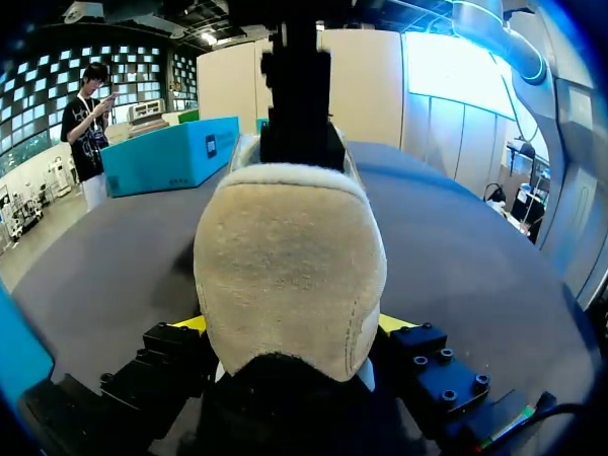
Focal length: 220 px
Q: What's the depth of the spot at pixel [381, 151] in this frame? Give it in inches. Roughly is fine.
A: 29 inches.
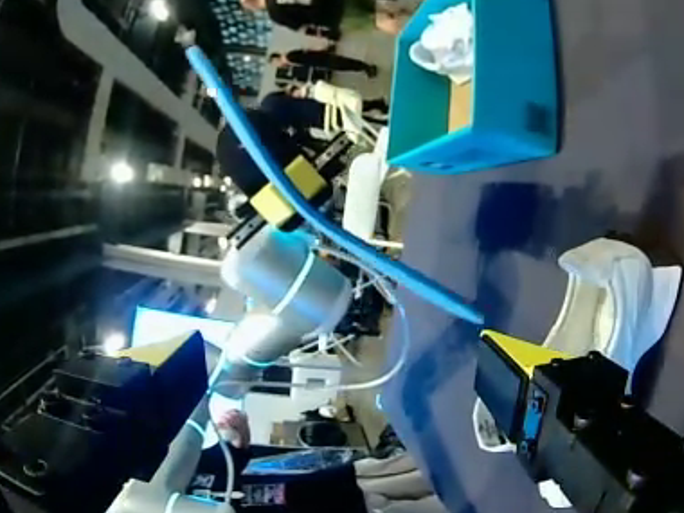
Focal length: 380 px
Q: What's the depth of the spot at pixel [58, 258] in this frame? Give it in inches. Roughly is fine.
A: 180 inches.
